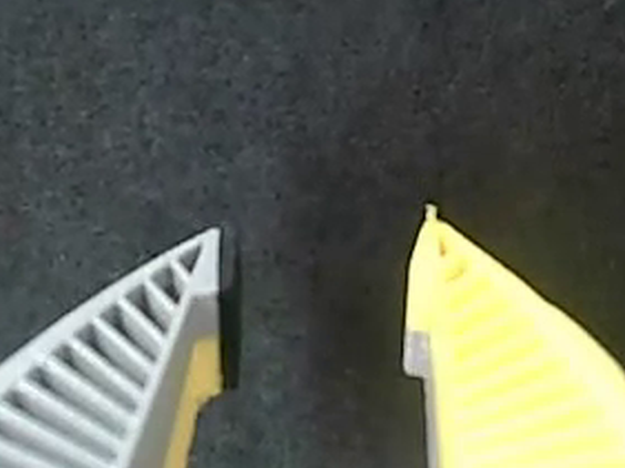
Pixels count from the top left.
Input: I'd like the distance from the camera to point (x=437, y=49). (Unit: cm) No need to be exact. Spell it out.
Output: Sixteen centimetres
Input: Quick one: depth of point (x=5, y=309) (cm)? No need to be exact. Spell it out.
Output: Nineteen centimetres
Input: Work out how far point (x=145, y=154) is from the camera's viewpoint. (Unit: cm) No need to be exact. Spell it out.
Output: Eighteen centimetres
